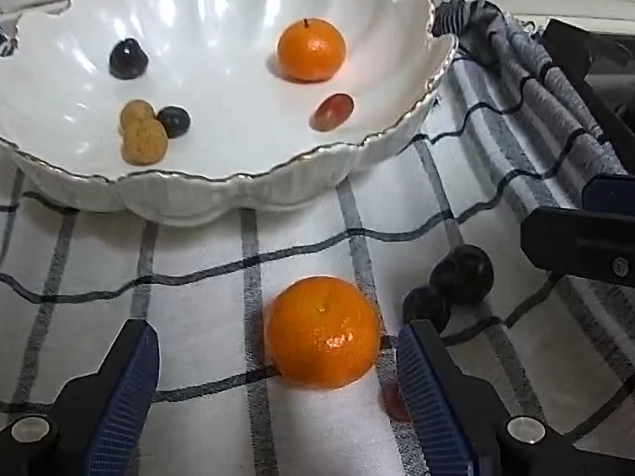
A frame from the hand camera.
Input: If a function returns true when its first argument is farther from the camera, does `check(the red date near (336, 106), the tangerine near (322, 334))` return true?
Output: yes
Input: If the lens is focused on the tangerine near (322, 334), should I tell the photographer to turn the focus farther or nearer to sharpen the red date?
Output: farther
